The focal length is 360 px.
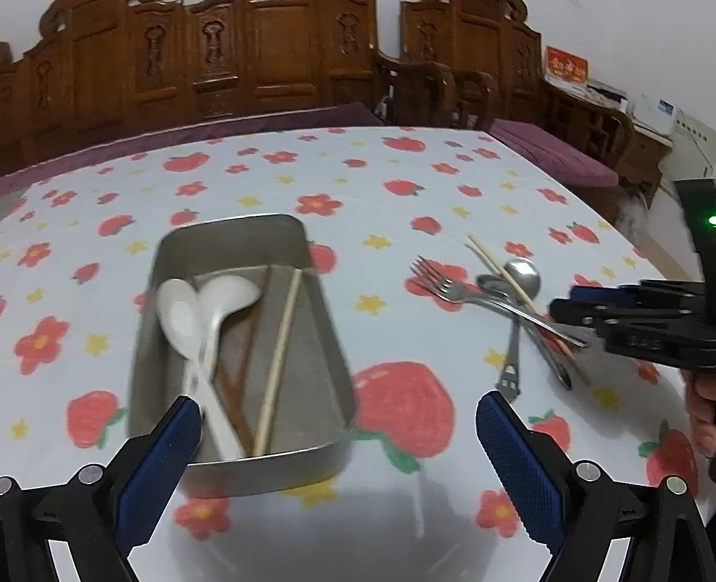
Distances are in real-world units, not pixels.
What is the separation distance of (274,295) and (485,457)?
0.21 meters

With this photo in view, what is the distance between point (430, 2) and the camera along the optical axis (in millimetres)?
1067

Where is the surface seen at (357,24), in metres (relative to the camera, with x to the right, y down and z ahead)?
(0.012, -0.982, 1.065)

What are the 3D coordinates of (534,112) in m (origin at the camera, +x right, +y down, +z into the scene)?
(0.829, -0.826, 1.388)

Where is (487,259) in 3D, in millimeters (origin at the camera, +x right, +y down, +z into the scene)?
(137, -34, 363)

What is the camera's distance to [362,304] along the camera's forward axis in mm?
301

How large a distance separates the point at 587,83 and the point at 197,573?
209.7cm

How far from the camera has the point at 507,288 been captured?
31.8cm

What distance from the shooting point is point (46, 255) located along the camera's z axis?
1.068 ft

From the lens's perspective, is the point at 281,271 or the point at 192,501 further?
the point at 281,271

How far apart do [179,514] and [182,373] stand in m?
0.10

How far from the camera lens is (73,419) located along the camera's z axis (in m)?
0.19

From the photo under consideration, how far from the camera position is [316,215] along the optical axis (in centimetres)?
40.3

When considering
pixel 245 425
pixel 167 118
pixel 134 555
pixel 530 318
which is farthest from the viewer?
pixel 167 118

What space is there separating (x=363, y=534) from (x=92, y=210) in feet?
1.70

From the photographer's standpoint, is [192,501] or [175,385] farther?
[175,385]

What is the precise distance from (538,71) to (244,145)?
1.47 m

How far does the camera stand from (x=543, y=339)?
0.28 m

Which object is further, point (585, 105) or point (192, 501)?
point (585, 105)

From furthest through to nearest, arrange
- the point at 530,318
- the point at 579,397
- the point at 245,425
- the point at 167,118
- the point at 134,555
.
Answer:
the point at 167,118 > the point at 530,318 > the point at 579,397 > the point at 245,425 > the point at 134,555

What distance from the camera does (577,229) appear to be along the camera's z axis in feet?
1.46

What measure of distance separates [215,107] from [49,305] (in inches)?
41.81

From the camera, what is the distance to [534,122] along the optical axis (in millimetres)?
1406
